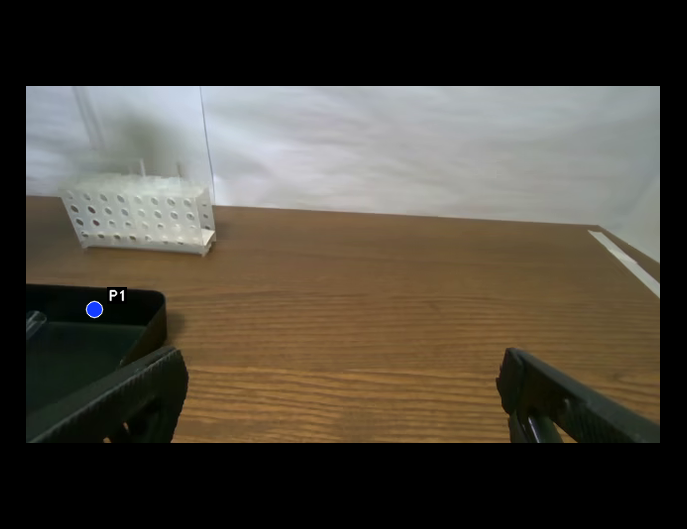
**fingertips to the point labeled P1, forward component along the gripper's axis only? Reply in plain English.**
Looks like 0.161m.

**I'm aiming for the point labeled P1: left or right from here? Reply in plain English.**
I'd say left.

